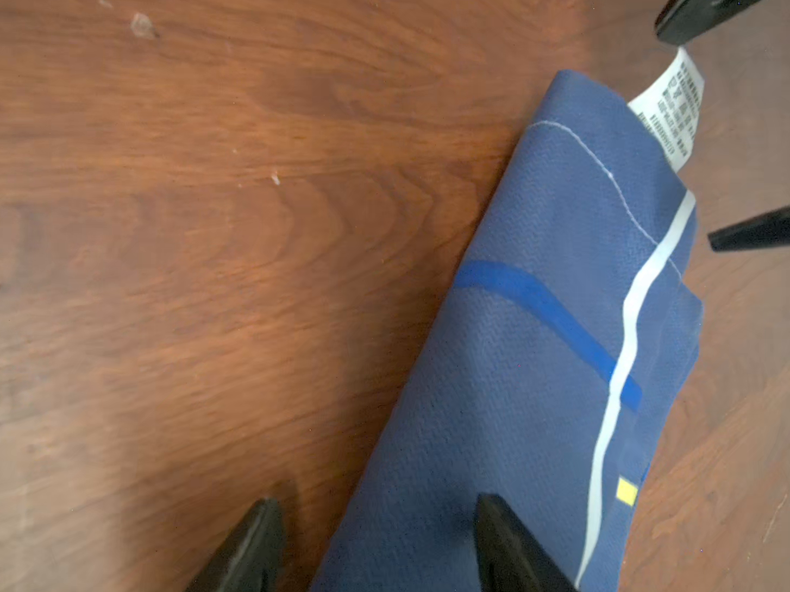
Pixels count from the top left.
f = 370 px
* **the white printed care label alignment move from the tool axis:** right by 141 mm; up by 95 mm
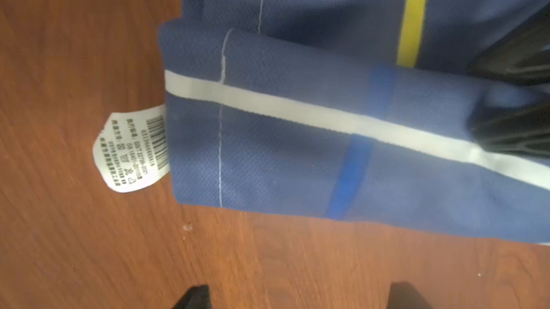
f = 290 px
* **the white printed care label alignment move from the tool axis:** left by 94 mm; up by 7 mm
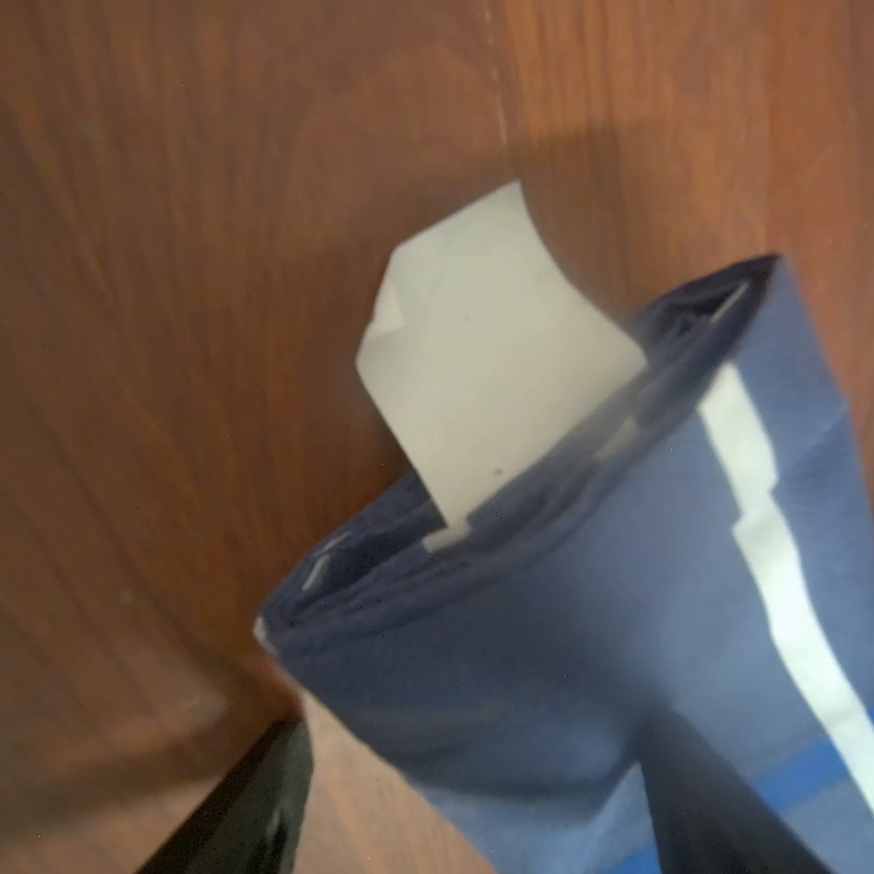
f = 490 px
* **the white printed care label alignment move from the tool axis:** right by 1 mm; up by 60 mm
